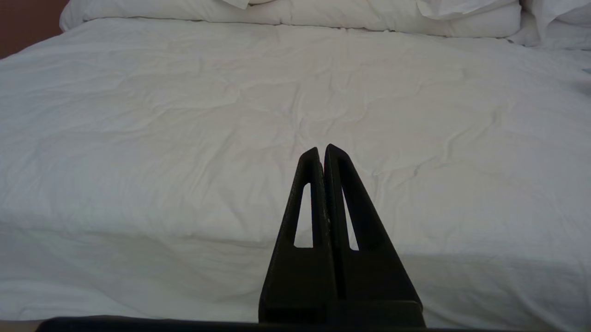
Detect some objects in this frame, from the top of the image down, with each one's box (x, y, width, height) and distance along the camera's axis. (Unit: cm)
- white pillow: [507, 12, 84, 38], 104.1 cm
- white duvet: [0, 18, 591, 313], 49.9 cm

